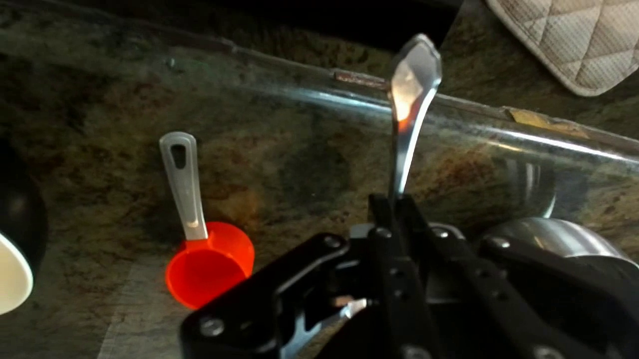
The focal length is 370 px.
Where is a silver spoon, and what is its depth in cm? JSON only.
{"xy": [416, 79], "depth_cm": 13.9}
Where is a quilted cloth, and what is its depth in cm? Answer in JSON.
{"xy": [577, 33], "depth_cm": 34.6}
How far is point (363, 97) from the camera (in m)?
0.214
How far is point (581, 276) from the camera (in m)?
0.102
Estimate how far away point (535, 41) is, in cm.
35.0
